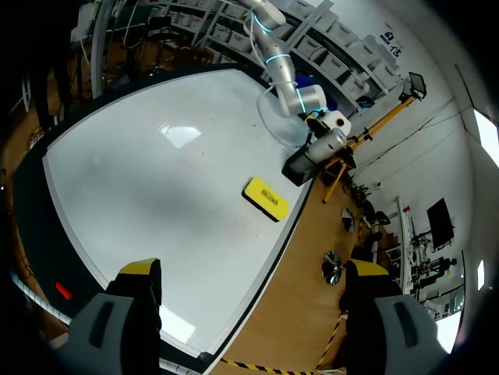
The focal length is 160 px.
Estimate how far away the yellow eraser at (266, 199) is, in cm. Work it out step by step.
True size ≈ 11.6 cm
Edge pixels: (247, 183), (286, 216)
Size in the image = √((286 - 247)² + (216 - 183)²) = 51 px
Distance from the camera = focal length · true size / size in the image = 160 · 11.6 / 51 = 36.4 cm
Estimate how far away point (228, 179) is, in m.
0.362
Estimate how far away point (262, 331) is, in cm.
88.6
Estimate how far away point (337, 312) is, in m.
1.242
